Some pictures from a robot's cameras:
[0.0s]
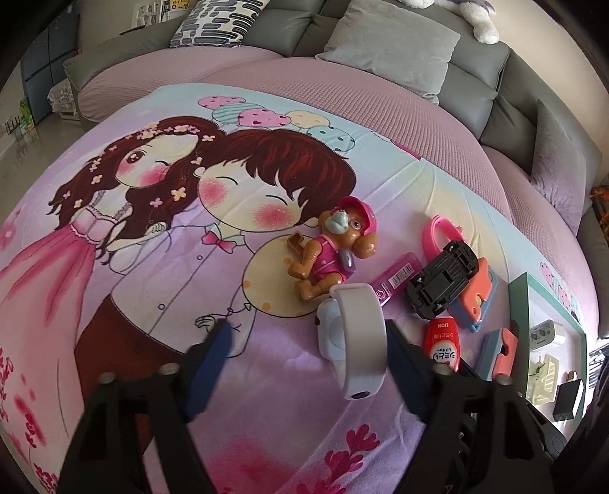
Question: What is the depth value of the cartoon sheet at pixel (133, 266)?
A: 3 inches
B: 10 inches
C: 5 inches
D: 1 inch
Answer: C

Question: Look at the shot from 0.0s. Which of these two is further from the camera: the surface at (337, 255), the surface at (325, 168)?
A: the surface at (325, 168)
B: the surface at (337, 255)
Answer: A

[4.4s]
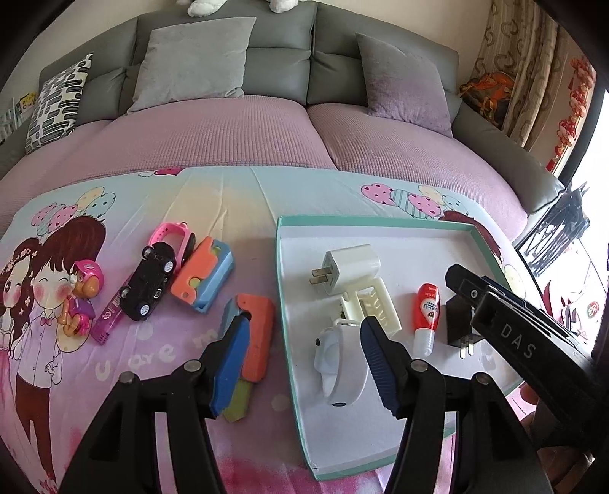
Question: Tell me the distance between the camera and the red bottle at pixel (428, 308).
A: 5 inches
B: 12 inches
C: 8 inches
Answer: C

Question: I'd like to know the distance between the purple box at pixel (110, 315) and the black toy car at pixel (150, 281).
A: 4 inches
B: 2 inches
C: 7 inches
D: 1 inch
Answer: B

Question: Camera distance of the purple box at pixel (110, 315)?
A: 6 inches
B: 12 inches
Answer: A

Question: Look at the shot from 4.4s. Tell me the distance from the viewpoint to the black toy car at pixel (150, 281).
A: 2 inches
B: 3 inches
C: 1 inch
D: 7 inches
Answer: D

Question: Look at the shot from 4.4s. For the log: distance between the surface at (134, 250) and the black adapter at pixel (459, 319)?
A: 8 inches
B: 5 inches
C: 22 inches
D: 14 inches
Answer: D

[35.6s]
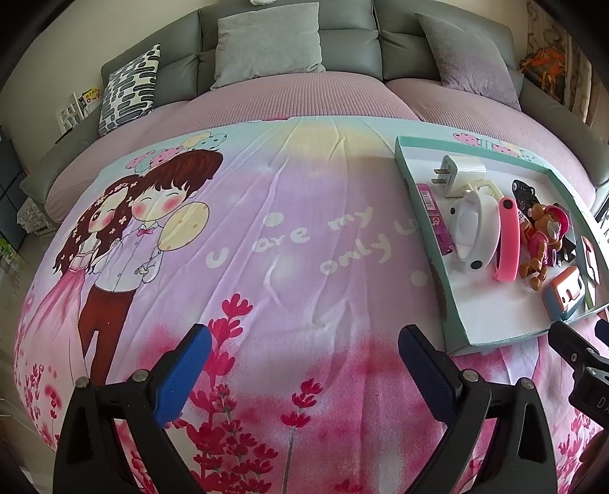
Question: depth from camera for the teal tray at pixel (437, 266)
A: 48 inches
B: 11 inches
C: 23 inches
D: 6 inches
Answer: D

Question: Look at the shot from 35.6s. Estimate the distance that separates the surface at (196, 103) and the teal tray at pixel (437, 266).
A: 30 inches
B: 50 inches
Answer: A

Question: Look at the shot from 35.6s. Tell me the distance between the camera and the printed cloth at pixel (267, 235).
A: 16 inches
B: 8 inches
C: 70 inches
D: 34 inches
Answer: B

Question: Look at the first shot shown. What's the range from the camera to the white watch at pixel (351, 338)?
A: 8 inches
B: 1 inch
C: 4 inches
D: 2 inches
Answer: C

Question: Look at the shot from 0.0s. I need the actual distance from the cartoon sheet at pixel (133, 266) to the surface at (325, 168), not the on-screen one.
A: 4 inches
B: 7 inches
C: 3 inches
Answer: B

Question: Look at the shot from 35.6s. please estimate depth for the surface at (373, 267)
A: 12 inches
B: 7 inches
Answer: B

